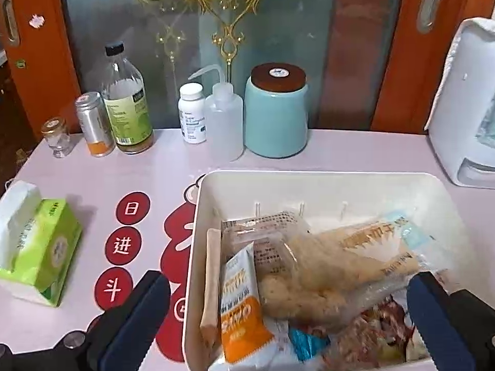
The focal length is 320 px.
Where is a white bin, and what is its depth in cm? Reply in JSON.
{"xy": [328, 199], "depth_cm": 42.2}
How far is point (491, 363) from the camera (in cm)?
6.0
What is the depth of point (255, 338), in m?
0.24
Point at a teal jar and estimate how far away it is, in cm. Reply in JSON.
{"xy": [277, 88], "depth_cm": 45.6}
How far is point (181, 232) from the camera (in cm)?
41.6
